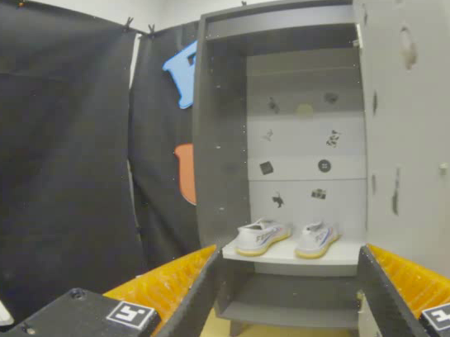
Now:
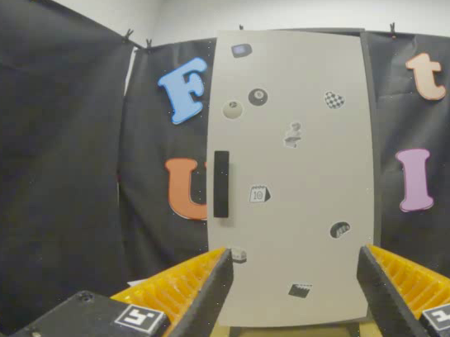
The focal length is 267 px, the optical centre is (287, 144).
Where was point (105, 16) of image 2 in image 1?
[101, 8]
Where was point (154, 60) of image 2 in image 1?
[159, 45]
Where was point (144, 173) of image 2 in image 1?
[155, 162]
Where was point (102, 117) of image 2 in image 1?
[109, 110]
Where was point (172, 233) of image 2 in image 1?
[185, 221]
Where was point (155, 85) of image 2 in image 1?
[161, 70]
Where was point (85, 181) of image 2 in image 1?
[97, 175]
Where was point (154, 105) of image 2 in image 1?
[161, 91]
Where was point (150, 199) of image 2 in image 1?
[162, 187]
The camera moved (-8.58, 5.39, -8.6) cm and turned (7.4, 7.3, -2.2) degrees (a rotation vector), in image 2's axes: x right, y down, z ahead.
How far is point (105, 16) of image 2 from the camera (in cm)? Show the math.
Match in image 1: (101, 8)
Lens distortion: too large to triangulate
Depth by eye: about 126.5 cm
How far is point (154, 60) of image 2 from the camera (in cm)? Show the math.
Match in image 1: (159, 45)
Lens distortion: too large to triangulate
Depth by eye: about 125.8 cm
